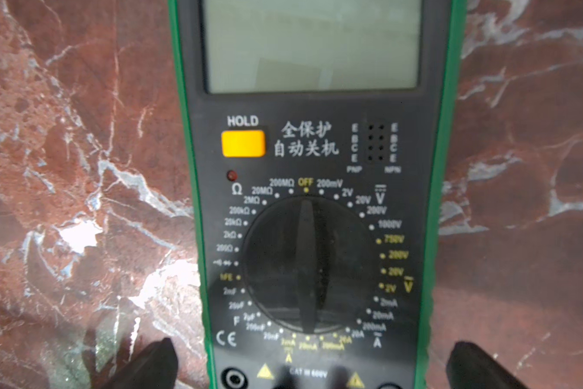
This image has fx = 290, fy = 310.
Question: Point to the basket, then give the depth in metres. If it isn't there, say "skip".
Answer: skip

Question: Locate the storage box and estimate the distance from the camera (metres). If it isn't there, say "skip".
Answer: skip

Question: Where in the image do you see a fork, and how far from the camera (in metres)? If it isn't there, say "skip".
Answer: skip

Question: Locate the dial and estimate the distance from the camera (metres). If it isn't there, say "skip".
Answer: [308, 264], 0.09 m

